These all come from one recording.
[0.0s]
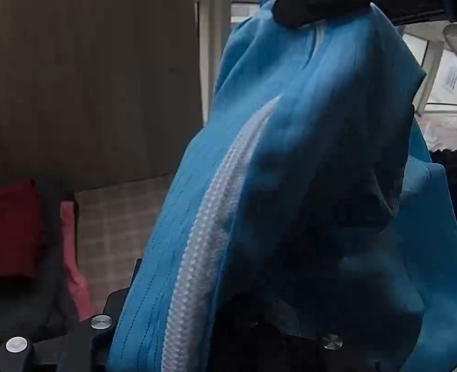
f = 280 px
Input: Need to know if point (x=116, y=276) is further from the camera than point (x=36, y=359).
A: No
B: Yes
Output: B
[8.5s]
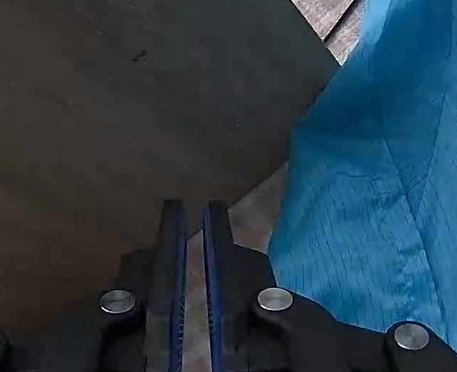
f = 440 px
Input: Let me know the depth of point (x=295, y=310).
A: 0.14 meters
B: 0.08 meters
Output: B
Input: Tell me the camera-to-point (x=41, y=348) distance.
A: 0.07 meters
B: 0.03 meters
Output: A
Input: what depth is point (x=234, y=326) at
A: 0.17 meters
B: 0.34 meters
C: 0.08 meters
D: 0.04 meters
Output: C
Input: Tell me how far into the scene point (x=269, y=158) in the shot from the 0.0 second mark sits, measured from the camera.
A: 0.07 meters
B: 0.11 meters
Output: A
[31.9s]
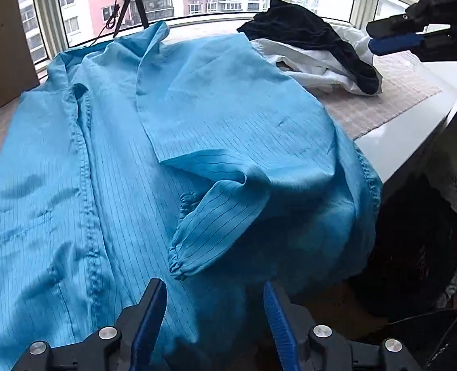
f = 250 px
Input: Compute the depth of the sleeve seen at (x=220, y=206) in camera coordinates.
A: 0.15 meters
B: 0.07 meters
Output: A
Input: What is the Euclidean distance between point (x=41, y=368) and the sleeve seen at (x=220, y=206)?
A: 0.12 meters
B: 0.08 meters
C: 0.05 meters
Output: A
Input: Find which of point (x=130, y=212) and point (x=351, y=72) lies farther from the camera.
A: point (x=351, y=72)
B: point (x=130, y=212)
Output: A
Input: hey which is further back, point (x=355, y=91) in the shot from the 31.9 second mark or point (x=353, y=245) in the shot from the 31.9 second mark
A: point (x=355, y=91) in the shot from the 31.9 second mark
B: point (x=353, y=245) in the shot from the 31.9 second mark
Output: A
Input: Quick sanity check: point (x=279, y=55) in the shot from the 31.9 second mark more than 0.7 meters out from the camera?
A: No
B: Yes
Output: A
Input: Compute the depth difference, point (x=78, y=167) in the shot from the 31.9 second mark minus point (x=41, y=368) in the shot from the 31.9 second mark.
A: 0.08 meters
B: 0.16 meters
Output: B
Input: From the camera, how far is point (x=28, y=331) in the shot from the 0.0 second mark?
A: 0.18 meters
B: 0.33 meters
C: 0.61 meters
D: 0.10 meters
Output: A
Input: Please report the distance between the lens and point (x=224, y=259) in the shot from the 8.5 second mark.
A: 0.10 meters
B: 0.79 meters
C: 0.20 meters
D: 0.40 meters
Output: A
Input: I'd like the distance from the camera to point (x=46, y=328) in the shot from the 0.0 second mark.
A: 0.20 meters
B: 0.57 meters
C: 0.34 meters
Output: A
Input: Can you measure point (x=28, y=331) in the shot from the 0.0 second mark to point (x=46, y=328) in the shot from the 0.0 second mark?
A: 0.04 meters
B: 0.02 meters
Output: B
